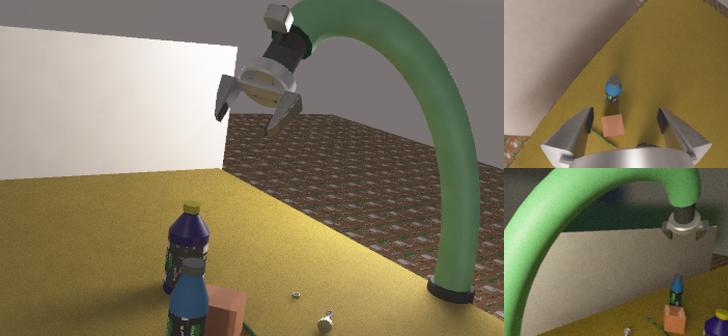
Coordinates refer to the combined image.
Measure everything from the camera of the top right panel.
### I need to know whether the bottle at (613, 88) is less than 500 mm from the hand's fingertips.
yes

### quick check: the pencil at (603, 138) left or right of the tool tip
left

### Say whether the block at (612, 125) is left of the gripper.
yes

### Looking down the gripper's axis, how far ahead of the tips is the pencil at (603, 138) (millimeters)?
177 mm

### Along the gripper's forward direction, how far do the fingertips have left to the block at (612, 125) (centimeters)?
17.4 cm

